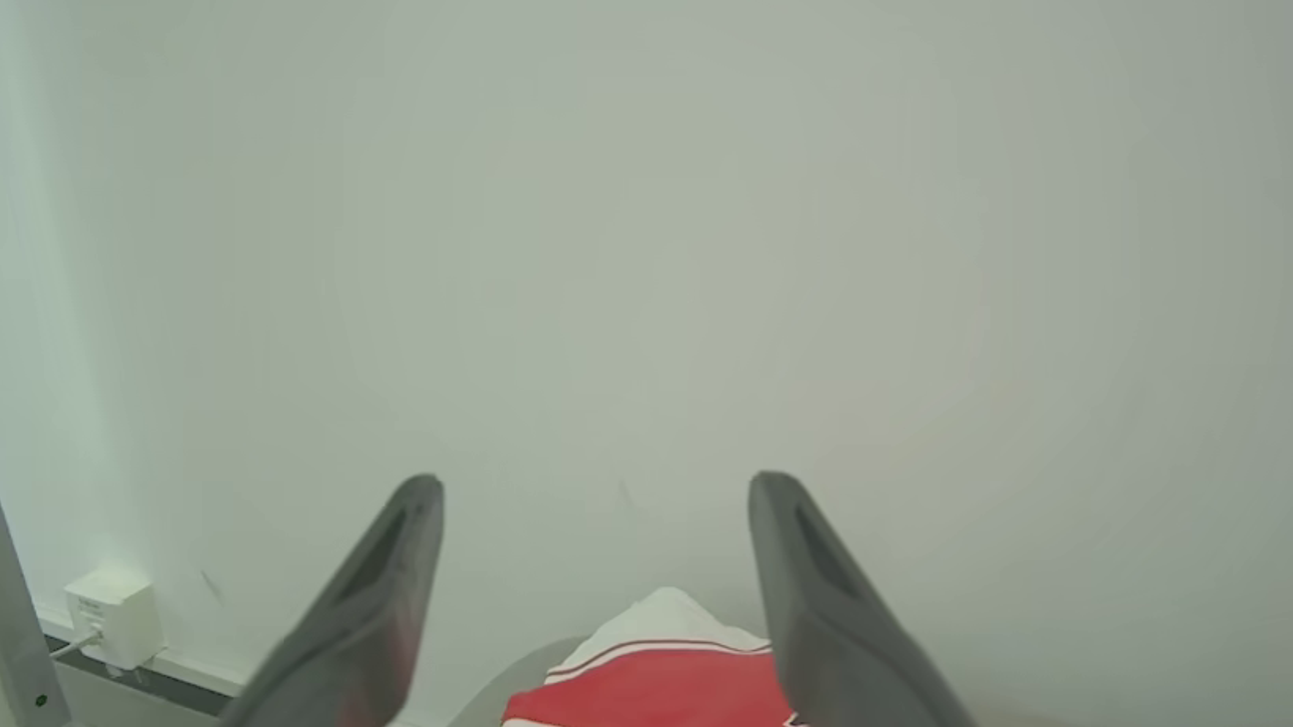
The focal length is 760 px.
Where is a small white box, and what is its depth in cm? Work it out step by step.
Position in the image: (114, 611)
Opposite edges: (102, 567), (126, 669)
Size in pixels = sqrt((126 - 102)^2 + (669 - 567)^2) = 105 px
Physical size: about 12.3 cm
Depth = focal length * physical size / size in pixels = 760 * 12.3 / 105 = 89.0 cm
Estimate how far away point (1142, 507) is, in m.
0.47
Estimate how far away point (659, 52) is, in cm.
50.0
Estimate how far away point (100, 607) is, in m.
0.85
